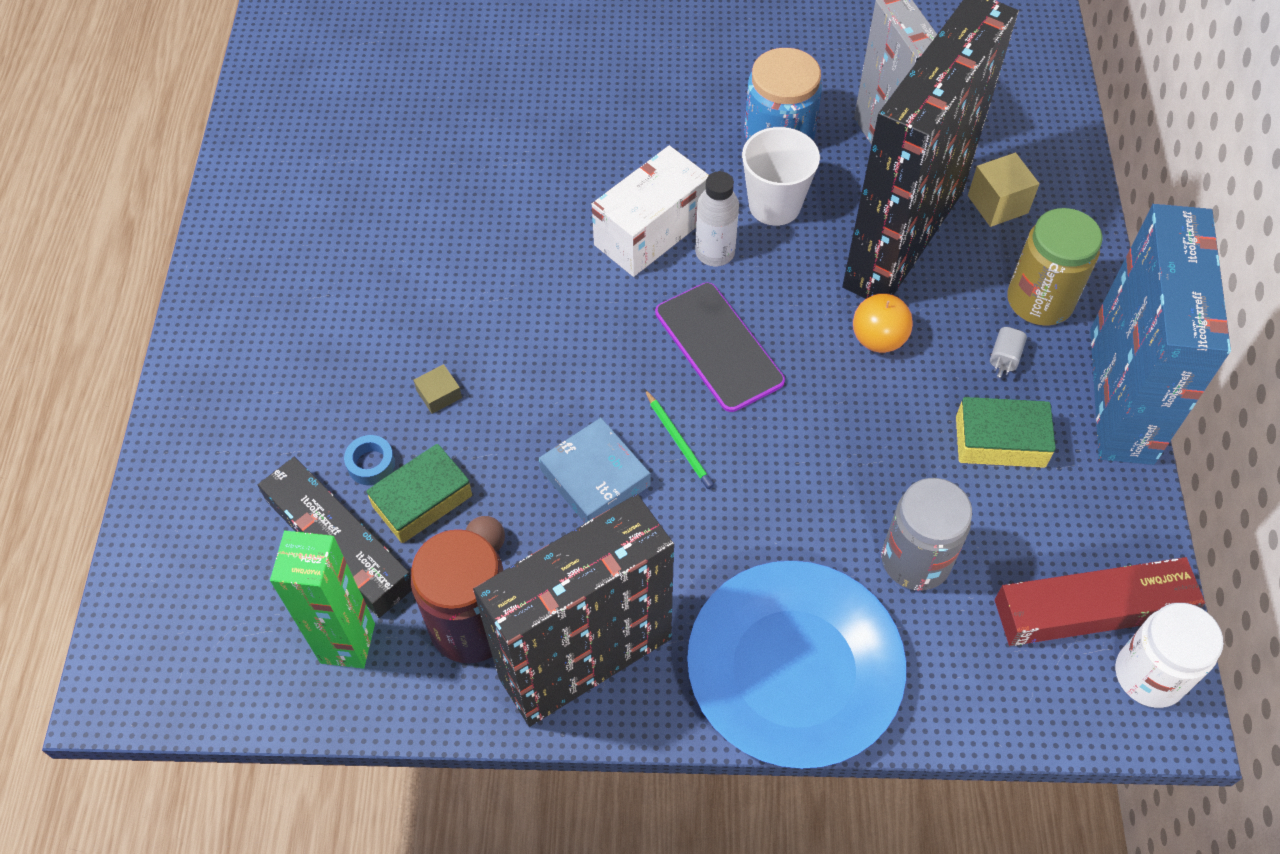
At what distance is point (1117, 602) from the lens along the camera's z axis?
123.8 centimetres

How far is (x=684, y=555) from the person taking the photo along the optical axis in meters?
1.307

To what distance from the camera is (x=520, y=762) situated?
3.954 feet

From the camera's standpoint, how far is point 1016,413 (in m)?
1.344

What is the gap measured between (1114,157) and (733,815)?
115.8cm

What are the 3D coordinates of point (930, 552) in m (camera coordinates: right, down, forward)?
(0.267, 0.115, 1.206)

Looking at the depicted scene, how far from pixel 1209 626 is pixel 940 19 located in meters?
0.893

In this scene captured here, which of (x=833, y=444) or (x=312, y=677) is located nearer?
(x=312, y=677)

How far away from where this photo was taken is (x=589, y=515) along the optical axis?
130.2cm

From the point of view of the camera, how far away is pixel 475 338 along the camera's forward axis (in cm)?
144.3

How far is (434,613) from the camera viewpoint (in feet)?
3.786

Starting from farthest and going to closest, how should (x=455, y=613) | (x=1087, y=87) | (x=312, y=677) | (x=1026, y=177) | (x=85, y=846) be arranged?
(x=85, y=846) → (x=1087, y=87) → (x=1026, y=177) → (x=312, y=677) → (x=455, y=613)

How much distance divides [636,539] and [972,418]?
44.3cm

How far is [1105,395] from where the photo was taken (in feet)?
4.452

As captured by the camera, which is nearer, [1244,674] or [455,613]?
[455,613]

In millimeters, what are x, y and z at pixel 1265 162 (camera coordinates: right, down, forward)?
(720, -304, 1507)

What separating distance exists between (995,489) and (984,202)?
1.200ft
